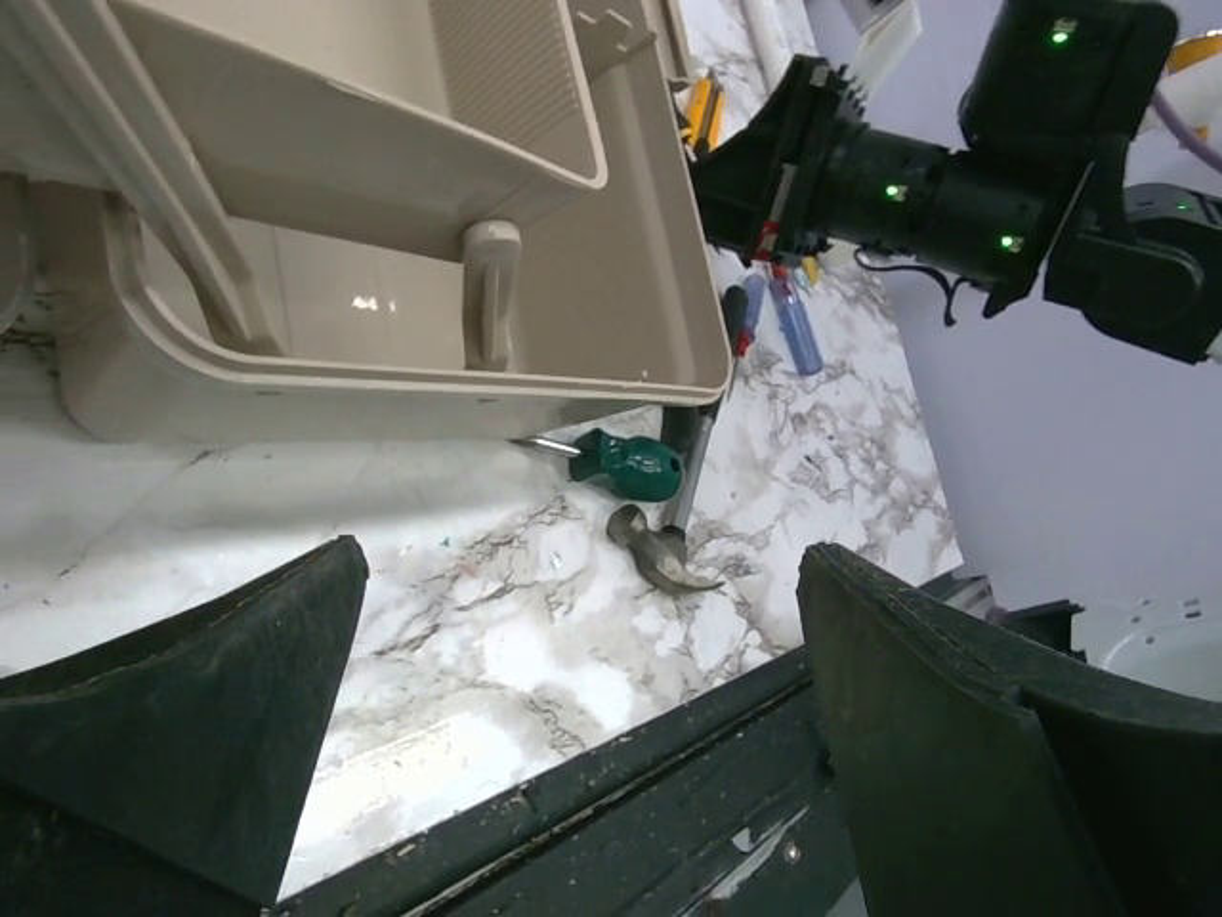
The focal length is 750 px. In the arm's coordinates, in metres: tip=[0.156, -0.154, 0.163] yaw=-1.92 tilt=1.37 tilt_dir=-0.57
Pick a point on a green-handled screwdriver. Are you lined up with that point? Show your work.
Green-handled screwdriver: at (638, 469)
Where the gripper would land, going straight down: (257, 650)
Gap right in the picture ≈ 0.159 m
Gap up in the picture ≈ 0.106 m
Picture right, in the arm's axes = (cos(yaw), sin(yaw)) = (cos(-1.92), sin(-1.92)) = (-0.342, -0.940)
Picture up, in the arm's axes = (-sin(yaw), cos(yaw)) = (0.940, -0.342)
Move = gap right * picture right + gap up * picture up = 0.159 * (-0.342, -0.940) + 0.106 * (0.940, -0.342) = (0.045, -0.186) m
New position = tip + move = (0.156, -0.154) + (0.045, -0.186) = (0.201, -0.340) m
Distance to move = sqrt(0.045^2 + (-0.186)^2) = 0.191 m
Lined up (within 0.02 m)? 0.191 >= 0.02, so no
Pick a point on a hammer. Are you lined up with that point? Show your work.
Hammer: at (659, 553)
Where the gripper would land, going straight down: (257, 650)
Gap right in the picture ≈ 0.189 m
Gap up in the picture ≈ 0.071 m
Picture right, in the arm's axes = (cos(yaw), sin(yaw)) = (cos(-1.92), sin(-1.92)) = (-0.342, -0.940)
Picture up, in the arm's axes = (-sin(yaw), cos(yaw)) = (0.940, -0.342)
Move = gap right * picture right + gap up * picture up = 0.189 * (-0.342, -0.940) + 0.071 * (0.940, -0.342) = (0.002, -0.202) m
New position = tip + move = (0.156, -0.154) + (0.002, -0.202) = (0.158, -0.356) m
Distance to move = sqrt(0.002^2 + (-0.202)^2) = 0.202 m
Lined up (within 0.02 m)? 0.202 >= 0.02, so no
